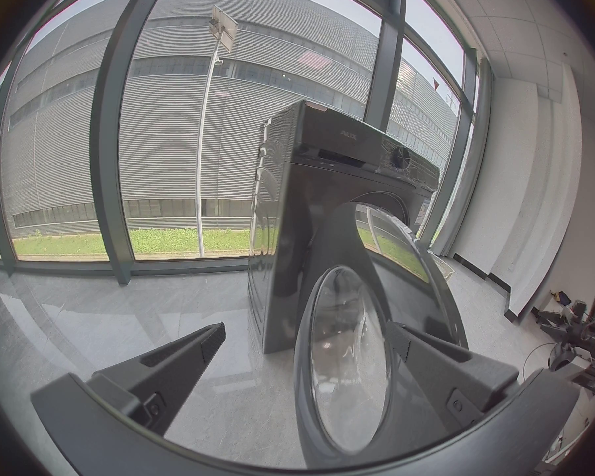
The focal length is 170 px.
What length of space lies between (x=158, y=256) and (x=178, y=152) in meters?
0.629

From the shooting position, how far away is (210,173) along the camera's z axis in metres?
0.811

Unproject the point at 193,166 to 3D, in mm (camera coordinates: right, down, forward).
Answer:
(-533, -364, 761)

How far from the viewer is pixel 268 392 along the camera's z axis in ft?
1.577

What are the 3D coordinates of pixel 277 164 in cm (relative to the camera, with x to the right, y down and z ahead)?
(-4.5, -16.4, 36.2)

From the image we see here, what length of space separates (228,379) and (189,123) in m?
1.123

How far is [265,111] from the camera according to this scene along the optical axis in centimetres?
75.8

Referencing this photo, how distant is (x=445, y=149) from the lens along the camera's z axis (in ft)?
4.355

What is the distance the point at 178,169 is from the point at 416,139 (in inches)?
66.69

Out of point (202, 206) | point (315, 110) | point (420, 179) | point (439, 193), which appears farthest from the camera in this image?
point (439, 193)

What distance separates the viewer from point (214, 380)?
47.6 centimetres

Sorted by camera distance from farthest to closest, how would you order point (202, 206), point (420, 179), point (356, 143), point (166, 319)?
point (202, 206) > point (166, 319) > point (420, 179) > point (356, 143)

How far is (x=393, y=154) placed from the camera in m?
0.374

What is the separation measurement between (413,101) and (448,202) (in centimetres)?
136.1

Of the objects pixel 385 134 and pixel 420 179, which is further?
pixel 420 179

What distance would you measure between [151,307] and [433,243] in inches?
111.64

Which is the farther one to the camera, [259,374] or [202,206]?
[202,206]

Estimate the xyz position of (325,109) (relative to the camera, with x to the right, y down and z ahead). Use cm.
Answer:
(5.3, -24.4, 27.6)

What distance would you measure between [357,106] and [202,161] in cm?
100.0

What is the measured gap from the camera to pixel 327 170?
0.334 meters

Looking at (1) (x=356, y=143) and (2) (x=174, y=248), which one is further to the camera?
(2) (x=174, y=248)

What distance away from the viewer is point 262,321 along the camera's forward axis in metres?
0.560

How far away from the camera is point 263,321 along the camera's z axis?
0.539 meters
